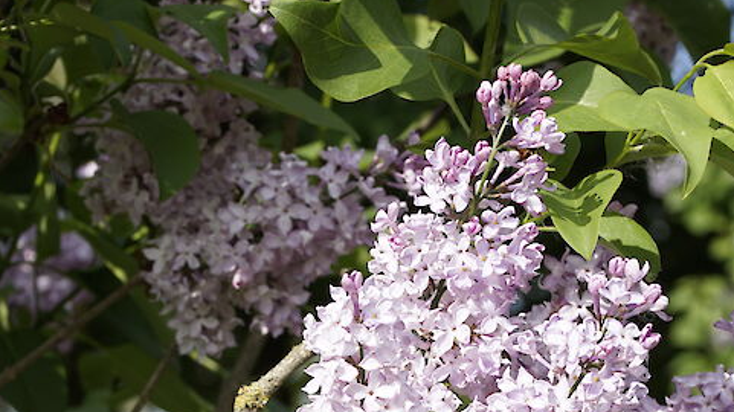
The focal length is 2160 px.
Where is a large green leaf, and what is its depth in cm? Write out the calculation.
Position in the image: (359, 40)
Endpoints: (272, 8), (466, 75)
Span in the image = √((466 − 272)² + (75 − 8)²) = 205 px
Physical span ≈ 5.6 cm
Depth = focal length × physical span / span in the image = 2160 × 5.6 / 205 = 59.0 cm
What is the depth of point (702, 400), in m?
0.59
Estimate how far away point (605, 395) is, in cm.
54.7
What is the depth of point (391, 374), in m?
0.53
